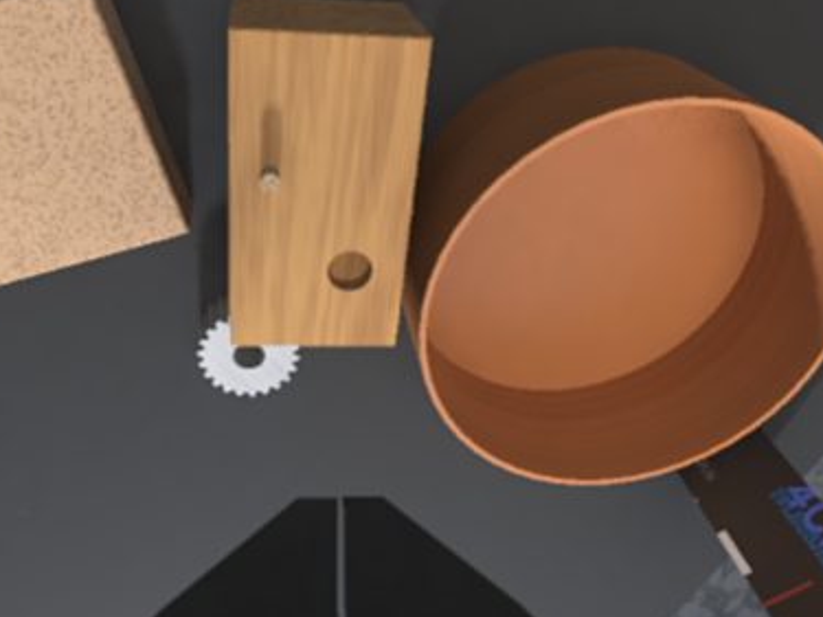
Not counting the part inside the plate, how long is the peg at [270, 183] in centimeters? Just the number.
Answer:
0.6
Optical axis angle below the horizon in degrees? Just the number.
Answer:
57
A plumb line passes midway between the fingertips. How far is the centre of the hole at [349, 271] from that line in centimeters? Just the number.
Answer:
1.3
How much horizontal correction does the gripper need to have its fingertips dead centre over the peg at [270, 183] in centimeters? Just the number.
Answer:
2.5
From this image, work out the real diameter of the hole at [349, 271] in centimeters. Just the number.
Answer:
1.3
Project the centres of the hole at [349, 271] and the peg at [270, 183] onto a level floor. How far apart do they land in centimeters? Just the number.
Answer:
3.6
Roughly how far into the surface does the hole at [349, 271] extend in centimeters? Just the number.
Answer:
0.6
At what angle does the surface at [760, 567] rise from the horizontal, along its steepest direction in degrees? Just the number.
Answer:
90
